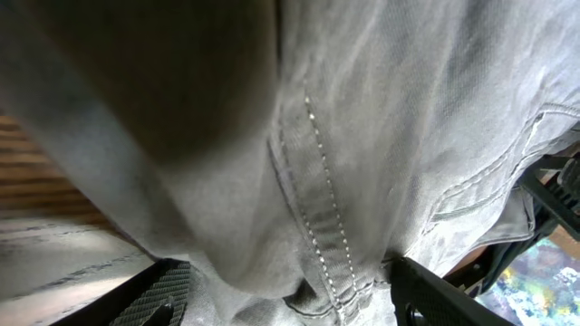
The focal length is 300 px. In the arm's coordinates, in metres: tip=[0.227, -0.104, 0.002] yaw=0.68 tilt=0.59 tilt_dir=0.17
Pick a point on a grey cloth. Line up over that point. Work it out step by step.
Grey cloth: at (301, 139)
Going straight down, the gripper lands at: (279, 254)
Gap right in the picture ≈ 0.011 m
Gap up in the picture ≈ 0.040 m
Picture right, in the arm's axes = (cos(yaw), sin(yaw)) = (cos(0.68), sin(0.68)) = (0.778, 0.629)
Picture up, in the arm's axes = (-sin(yaw), cos(yaw)) = (-0.629, 0.778)
Move = gap right * picture right + gap up * picture up = 0.011 * (0.778, 0.629) + 0.040 * (-0.629, 0.778) = (-0.017, 0.038) m
Goal = tip + move = (0.227, -0.104) + (-0.017, 0.038) = (0.210, -0.066) m
Length of the move = sqrt((-0.017)^2 + 0.038^2) = 0.042 m
Lined up before the move (within 0.02 m)? 0.042 >= 0.02, so no
